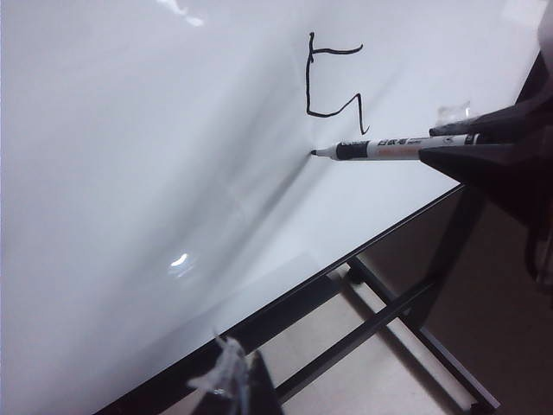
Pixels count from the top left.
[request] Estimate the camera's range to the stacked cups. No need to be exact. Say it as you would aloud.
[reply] can't see any stacked cups
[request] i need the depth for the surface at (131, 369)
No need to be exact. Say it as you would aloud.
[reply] thirty-nine centimetres
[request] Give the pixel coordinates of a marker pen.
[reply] (390, 149)
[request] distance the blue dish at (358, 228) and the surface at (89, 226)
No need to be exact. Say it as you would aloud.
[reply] blue dish not visible
